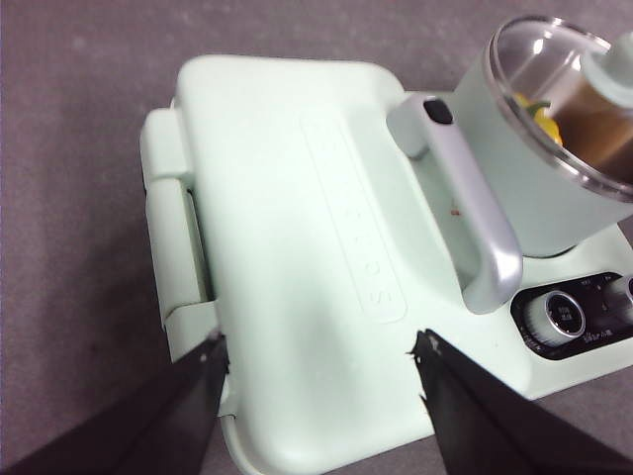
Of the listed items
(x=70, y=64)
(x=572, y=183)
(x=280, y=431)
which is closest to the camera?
(x=280, y=431)

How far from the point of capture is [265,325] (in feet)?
0.715

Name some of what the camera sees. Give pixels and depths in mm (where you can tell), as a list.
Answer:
- pumpkin [542, 124]
- large flat mint-green cover [297, 247]: 243 mm

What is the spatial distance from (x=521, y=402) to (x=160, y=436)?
2.61 inches

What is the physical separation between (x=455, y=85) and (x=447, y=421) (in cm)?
48.4

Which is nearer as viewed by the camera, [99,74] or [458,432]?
[458,432]

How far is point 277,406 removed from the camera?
0.663 ft

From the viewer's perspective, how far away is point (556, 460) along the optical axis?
6.6cm

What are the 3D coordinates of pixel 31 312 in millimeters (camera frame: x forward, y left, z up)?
(270, 175, -44)

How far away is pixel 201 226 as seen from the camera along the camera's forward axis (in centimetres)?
24.9

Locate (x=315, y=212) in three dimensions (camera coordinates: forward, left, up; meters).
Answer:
(0.258, 0.005, 0.015)

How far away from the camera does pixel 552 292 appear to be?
30.9cm

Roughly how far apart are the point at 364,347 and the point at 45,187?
0.243 m

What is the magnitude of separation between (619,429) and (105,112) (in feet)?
1.565

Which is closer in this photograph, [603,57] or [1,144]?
[603,57]

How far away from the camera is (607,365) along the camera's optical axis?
319mm

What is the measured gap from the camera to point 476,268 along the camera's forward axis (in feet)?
0.839

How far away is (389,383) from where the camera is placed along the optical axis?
221 mm
